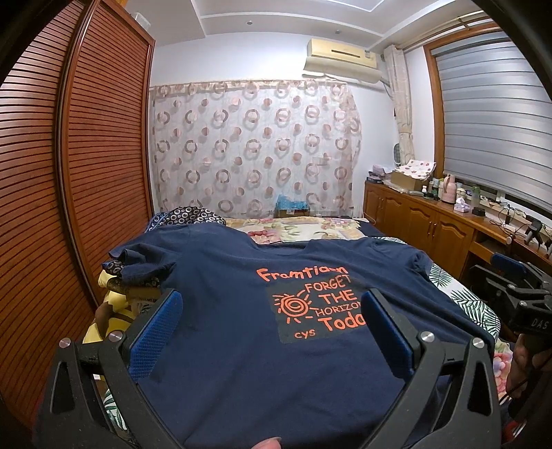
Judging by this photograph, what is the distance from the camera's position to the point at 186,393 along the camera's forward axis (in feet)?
0.579

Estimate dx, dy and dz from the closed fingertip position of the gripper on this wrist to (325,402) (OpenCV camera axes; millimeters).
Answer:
(59, 149, 40)

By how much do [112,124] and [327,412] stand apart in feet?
3.963

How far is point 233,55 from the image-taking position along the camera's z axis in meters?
1.651

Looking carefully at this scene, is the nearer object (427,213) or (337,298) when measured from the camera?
(337,298)

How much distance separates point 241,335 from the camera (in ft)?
0.888

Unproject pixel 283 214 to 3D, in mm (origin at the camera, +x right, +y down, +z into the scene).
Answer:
(122, -179, 2061)

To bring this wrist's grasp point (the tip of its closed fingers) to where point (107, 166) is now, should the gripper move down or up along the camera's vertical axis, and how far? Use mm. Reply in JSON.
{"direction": "up", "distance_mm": 338}

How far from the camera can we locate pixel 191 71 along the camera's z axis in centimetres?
166.7

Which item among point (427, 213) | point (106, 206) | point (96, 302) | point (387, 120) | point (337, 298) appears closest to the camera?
point (337, 298)

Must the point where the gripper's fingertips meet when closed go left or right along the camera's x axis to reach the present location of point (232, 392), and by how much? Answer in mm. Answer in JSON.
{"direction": "left", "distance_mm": 43}

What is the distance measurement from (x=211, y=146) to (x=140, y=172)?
1.046 m

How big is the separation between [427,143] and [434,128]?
0.194 m

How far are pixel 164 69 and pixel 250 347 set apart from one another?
2.626 metres

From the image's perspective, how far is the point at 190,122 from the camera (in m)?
1.858

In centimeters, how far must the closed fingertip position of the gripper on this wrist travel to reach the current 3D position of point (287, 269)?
31.0

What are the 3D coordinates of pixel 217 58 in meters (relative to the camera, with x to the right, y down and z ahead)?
(-0.560, -1.839, 1.648)

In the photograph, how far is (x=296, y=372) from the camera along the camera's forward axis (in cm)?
21.5

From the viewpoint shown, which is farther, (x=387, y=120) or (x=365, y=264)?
(x=387, y=120)

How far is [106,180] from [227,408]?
3.265ft

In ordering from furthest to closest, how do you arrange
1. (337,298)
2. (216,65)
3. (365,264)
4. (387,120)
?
(387,120), (216,65), (365,264), (337,298)

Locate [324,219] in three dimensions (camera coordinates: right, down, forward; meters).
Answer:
(0.413, -0.100, 1.609)

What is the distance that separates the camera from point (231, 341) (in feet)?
0.857

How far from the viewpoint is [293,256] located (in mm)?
494

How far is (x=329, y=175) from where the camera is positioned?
215.8 centimetres

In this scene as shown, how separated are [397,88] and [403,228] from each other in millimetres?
1521

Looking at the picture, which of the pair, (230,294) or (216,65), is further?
(216,65)
